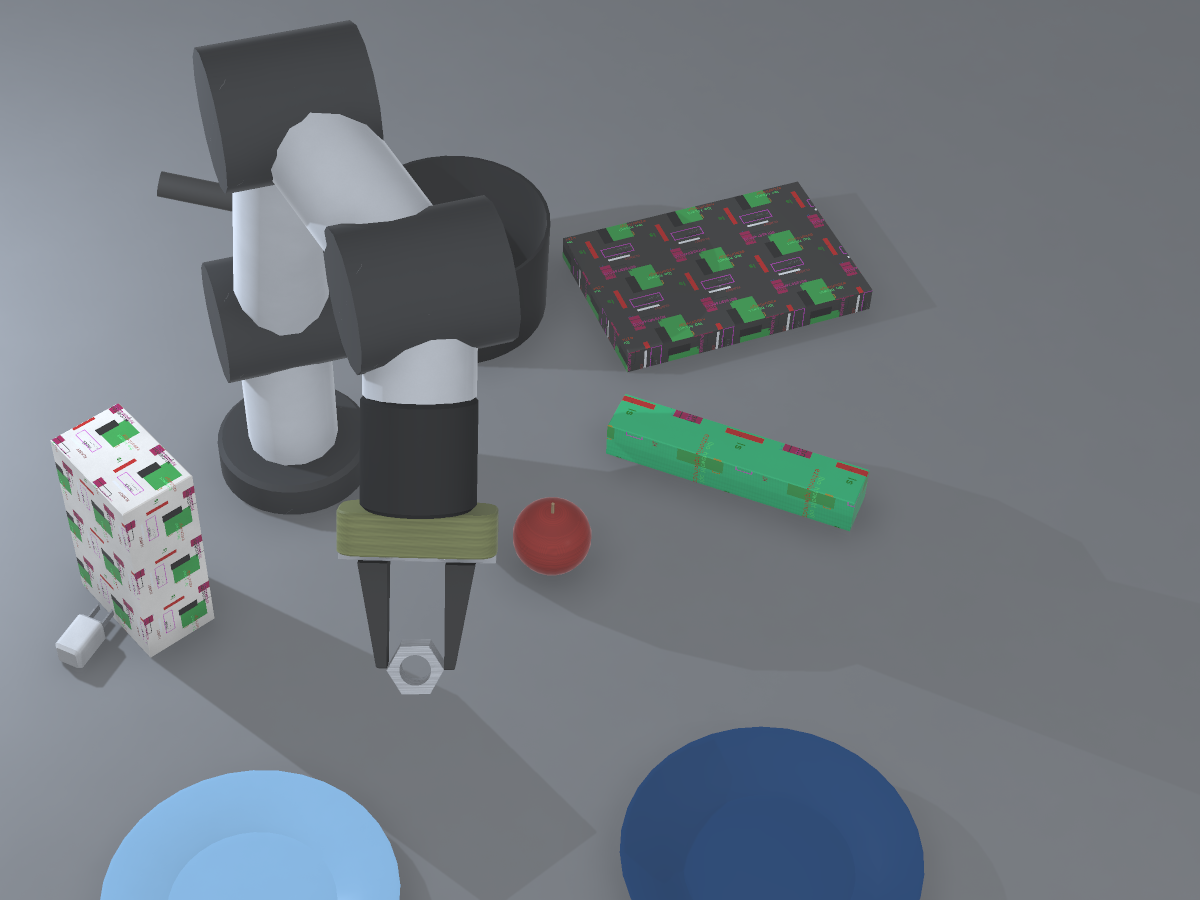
From this vantage point, how far off is the spot at <310, 60>?
[a] 4.5ft
[b] 2.6ft
[c] 13.2ft
[d] 7.7ft
a
If I drew a straight line from the spot at <145, 520> to the box at <737, 462>, how long would it be?
[a] 1.6ft
[b] 2.8ft
a
What distance is the spot at <254, 595> from the camera at?
[a] 5.6ft
[b] 14.3ft
[c] 3.5ft
[d] 9.0ft
a
